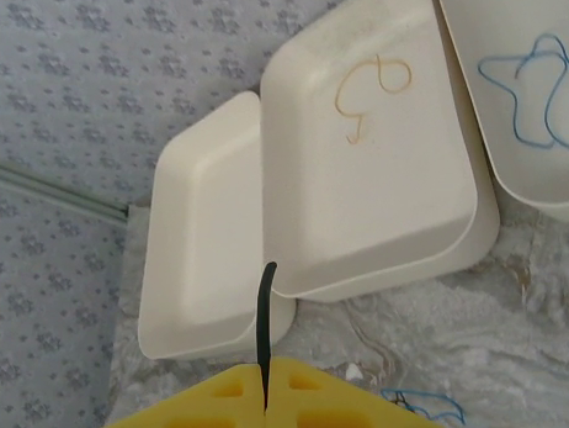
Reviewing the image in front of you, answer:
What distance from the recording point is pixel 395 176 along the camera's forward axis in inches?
22.12

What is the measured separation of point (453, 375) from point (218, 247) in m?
0.406

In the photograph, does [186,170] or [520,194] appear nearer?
[520,194]

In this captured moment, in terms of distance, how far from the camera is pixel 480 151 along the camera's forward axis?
445mm

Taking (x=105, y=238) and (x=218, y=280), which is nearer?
(x=218, y=280)

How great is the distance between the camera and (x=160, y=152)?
88.5 centimetres

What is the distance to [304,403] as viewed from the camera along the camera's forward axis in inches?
2.91

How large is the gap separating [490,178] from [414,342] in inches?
7.01

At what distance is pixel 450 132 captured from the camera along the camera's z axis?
1.740 feet

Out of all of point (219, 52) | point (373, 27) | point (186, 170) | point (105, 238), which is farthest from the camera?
point (105, 238)

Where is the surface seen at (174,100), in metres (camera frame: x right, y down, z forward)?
(-0.178, -0.183, 0.763)

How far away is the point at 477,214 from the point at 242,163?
44.1 cm

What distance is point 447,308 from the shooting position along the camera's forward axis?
477 mm

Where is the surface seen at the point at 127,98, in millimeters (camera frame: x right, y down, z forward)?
(-251, -185, 751)

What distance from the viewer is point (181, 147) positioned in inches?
31.95

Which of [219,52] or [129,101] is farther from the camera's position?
[129,101]

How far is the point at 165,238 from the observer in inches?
30.45

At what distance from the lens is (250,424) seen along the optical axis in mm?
68

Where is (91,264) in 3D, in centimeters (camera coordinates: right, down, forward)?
(-40.0, 10.5, 97.8)

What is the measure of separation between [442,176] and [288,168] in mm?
208

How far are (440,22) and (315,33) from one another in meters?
0.202

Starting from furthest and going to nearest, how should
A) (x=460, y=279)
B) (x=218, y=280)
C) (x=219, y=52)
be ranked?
(x=218, y=280), (x=219, y=52), (x=460, y=279)

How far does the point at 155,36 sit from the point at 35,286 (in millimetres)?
529
